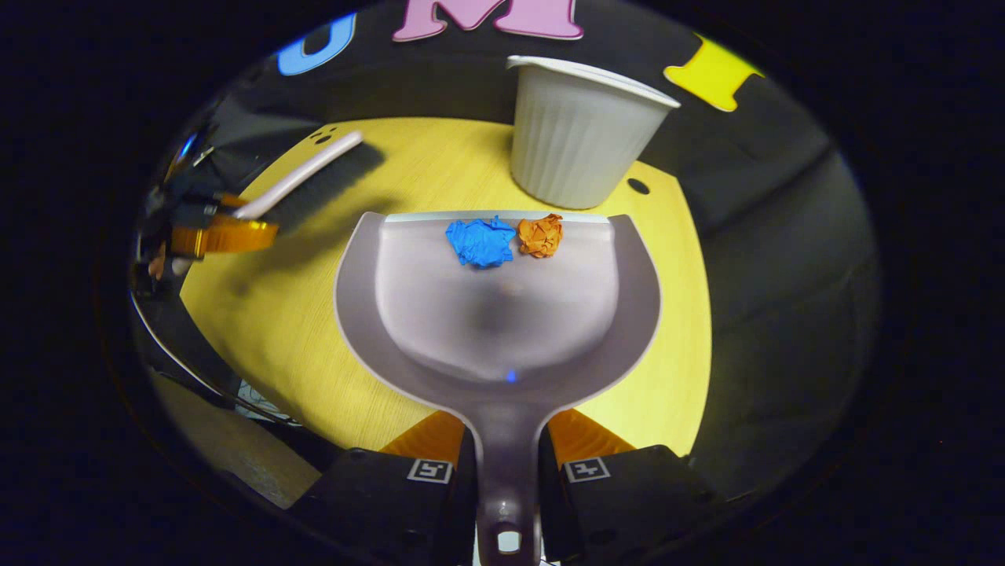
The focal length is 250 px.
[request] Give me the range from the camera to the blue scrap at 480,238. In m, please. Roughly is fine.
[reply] ~0.17 metres.
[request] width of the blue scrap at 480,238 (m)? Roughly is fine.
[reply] ~0.04 metres.
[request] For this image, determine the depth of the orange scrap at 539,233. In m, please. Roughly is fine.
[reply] ~0.17 metres.
